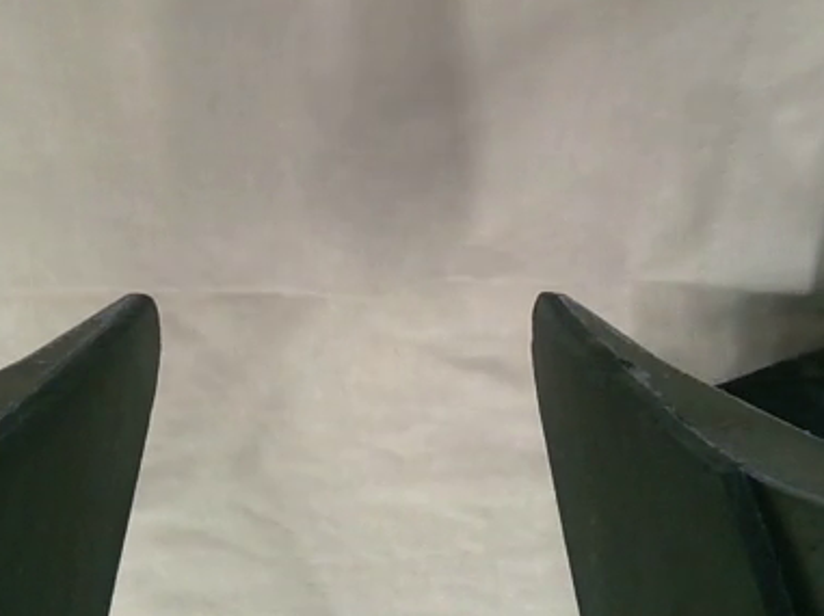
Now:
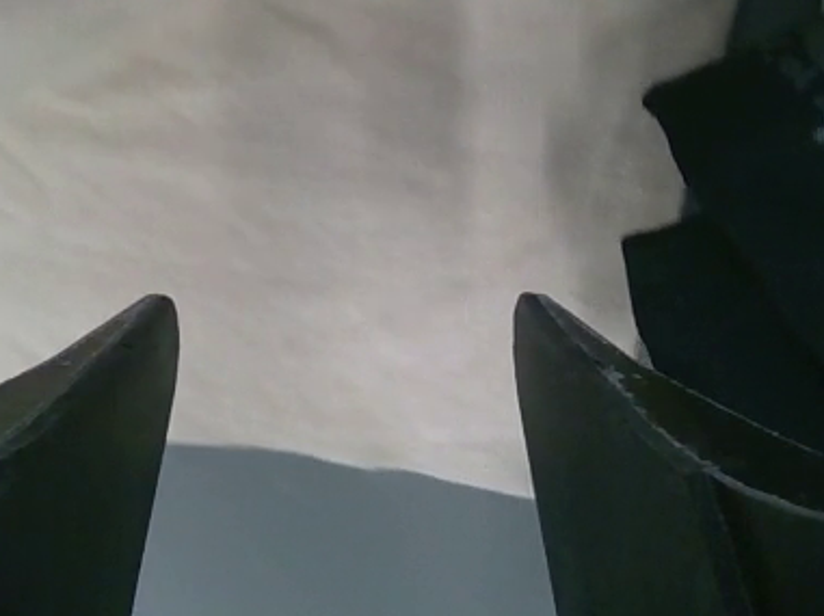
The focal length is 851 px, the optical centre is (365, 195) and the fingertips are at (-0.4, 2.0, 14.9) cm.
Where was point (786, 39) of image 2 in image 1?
out of view
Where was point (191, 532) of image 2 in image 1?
out of view
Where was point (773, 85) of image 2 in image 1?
[814, 414]
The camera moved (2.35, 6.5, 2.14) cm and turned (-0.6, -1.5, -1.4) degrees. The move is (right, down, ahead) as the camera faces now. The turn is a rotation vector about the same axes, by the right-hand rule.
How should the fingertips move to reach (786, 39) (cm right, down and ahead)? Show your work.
Same point in image 1: out of view, so can't triangulate
Depth by eye ≈ 15.2 cm
Right of the camera = (x - centre x) × depth / focal length = (786 - 365) × 15.2 / 851 = 7.5 cm
Down from the camera = (y - centre y) × depth / focal length = (39 - 195) × 15.2 / 851 = -2.8 cm
Offset = (right, down, depth) - fingertips = (7.5, -2.8, 15.2) - (-0.4, 2.0, 14.9) = (7.9, -4.8, 0.3) cm
Between the fingers? no
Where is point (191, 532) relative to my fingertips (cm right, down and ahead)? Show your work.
Same point in image 1: out of view, so can't triangulate
Depth by eye ≈ 25.4 cm
Right of the camera = (x - centre x) × depth / focal length = (191 - 365) × 25.4 / 851 = -5.2 cm
Down from the camera = (y - centre y) × depth / focal length = (532 - 195) × 25.4 / 851 = 10.1 cm
Offset = (right, down, depth) - fingertips = (-5.2, 10.1, 25.4) - (-0.4, 2.0, 14.9) = (-4.8, 8.1, 10.5) cm
Between the fingers? no
